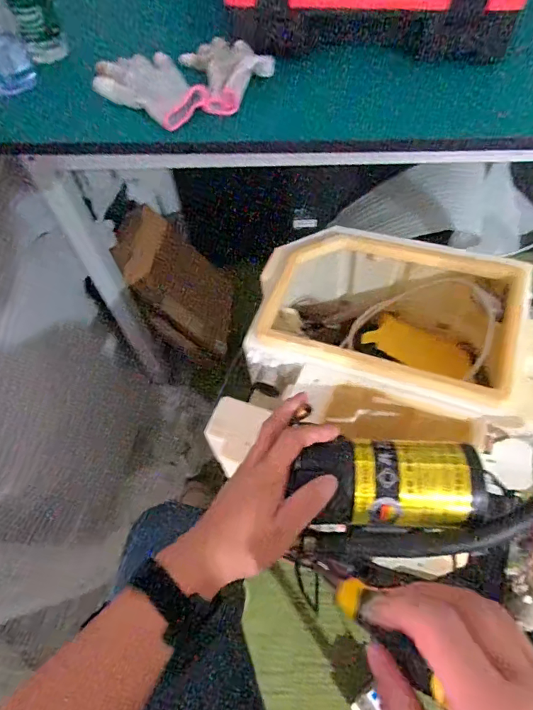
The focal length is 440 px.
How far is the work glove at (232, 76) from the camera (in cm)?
58.8
